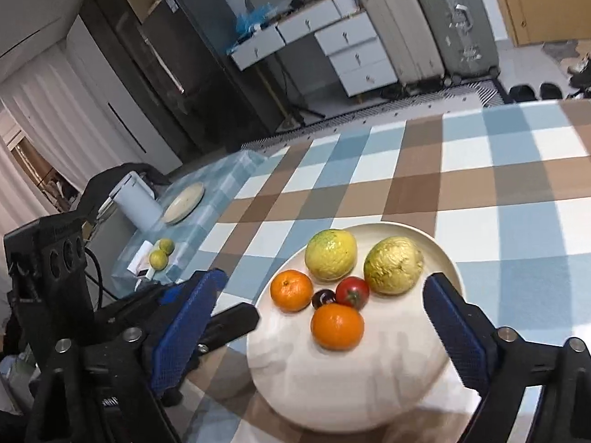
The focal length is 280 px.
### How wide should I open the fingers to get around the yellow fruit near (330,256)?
0.049m

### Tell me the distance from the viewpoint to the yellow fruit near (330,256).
0.252m

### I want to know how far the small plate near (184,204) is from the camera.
0.909m

